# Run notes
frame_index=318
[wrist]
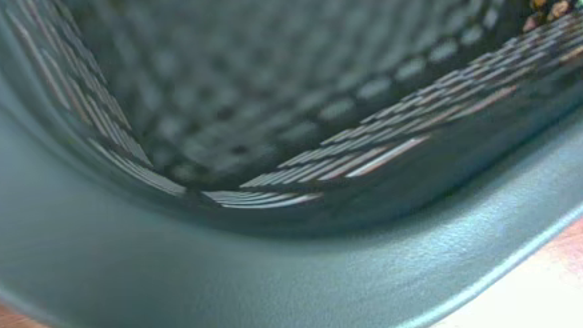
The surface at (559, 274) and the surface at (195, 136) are 348 millimeters apart.
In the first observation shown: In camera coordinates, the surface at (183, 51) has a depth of 322 millimeters.
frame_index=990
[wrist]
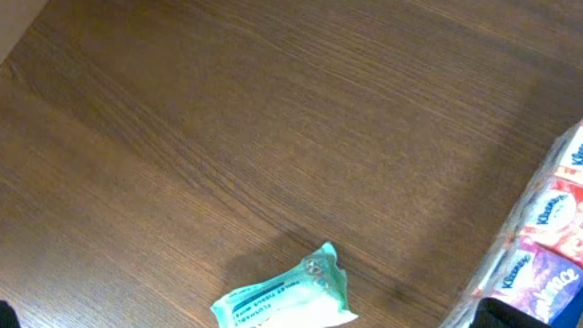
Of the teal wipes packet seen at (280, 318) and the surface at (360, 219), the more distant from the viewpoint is the surface at (360, 219).
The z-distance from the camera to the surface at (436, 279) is 374 millimeters.
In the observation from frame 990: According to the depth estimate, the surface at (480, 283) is 338 millimeters from the camera.
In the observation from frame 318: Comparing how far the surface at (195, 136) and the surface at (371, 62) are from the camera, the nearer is the surface at (195, 136).
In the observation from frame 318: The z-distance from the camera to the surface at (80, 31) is 303 millimeters.
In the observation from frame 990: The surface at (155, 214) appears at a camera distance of 421 millimeters.
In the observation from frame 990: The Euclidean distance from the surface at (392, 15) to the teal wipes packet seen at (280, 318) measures 319 millimeters.
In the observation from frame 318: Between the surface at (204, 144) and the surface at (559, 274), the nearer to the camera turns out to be the surface at (204, 144).
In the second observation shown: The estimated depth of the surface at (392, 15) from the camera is 456 millimeters.
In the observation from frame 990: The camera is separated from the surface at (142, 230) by 418 millimeters.
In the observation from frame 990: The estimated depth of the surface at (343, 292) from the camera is 349 millimeters.
